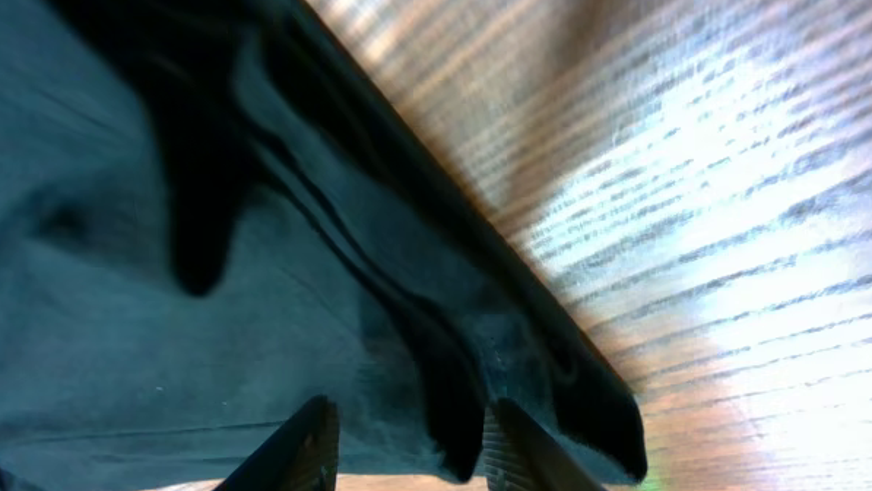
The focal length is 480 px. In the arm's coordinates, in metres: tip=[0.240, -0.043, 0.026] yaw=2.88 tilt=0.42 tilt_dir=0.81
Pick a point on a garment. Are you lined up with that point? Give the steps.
Garment: at (227, 257)
Spot straight below the gripper: (435, 306)
Error right in the picture ≈ -0.055 m
Error up in the picture ≈ 0.003 m
Picture right, in the arm's axes = (cos(yaw), sin(yaw)) = (cos(2.88), sin(2.88)) = (-0.966, 0.259)
Picture up, in the arm's axes = (-sin(yaw), cos(yaw)) = (-0.259, -0.966)
Move = error right · picture right + error up · picture up = -0.055 · (-0.966, 0.259) + 0.003 · (-0.259, -0.966) = (0.052, -0.017) m
New position = tip + move = (0.240, -0.043) + (0.052, -0.017) = (0.292, -0.060) m
Distance to move = √(0.052² + (-0.017)²) = 0.055 m
Lined up (within 0.02 m)? 0.055 ≥ 0.02, so no
